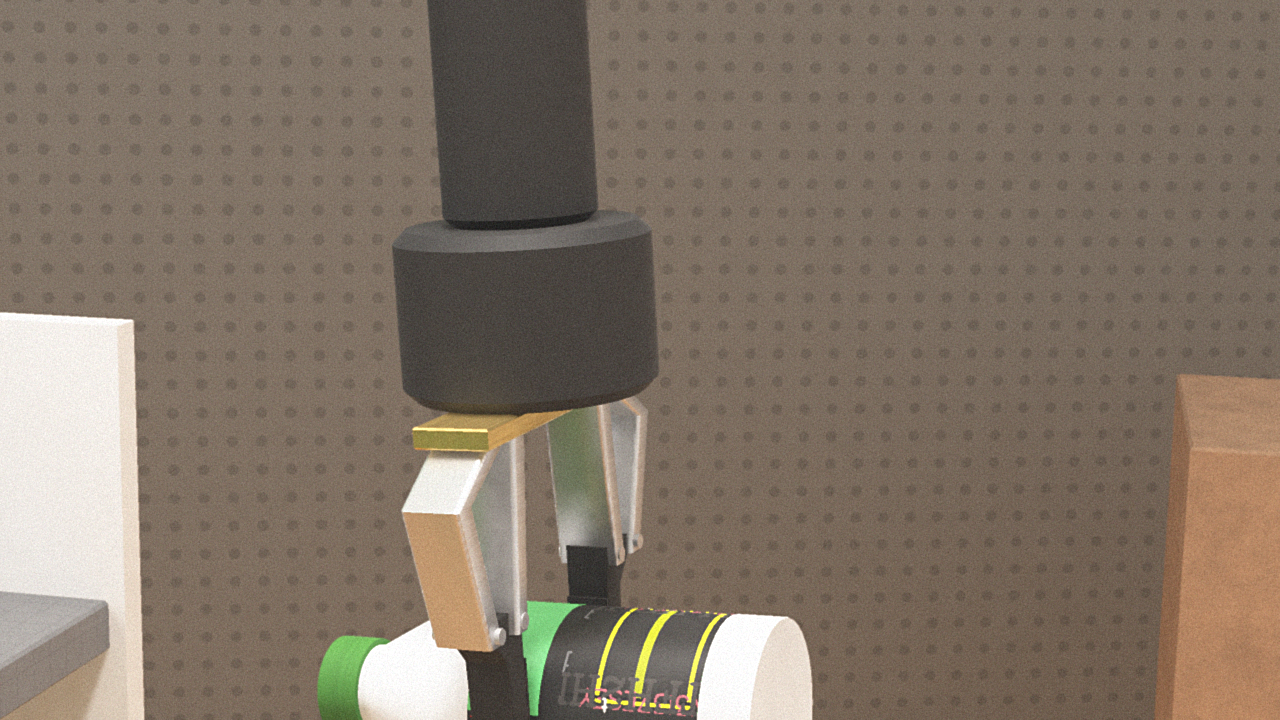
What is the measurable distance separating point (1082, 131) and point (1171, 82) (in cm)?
15.8

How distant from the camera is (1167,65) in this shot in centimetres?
317.5

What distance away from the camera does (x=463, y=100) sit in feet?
1.843

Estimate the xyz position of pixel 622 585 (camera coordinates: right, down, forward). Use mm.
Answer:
(-28, 355, 3223)

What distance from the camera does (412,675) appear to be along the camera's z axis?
0.600m

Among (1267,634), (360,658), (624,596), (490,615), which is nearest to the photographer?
(490,615)

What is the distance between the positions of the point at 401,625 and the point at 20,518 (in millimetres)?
2048

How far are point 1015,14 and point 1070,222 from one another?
1.101 ft

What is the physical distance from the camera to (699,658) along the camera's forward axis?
0.569m

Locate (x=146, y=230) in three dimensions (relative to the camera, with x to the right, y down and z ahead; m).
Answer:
(-0.732, -0.192, 3.039)

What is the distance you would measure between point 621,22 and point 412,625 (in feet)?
3.227

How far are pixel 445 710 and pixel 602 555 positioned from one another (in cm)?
7.2

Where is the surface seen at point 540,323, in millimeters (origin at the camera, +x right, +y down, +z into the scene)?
(-27, -10, 554)

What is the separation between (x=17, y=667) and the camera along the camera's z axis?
1.070 metres

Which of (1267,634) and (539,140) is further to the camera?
(1267,634)

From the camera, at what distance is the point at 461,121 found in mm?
563

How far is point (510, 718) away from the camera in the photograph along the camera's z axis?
0.570 m

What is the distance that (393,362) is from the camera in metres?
3.117

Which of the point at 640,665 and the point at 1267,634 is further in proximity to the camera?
the point at 1267,634

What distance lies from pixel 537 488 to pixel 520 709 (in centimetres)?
261.0

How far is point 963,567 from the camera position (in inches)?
129.29

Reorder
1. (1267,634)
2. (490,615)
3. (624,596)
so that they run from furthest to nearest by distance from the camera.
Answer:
(624,596), (1267,634), (490,615)
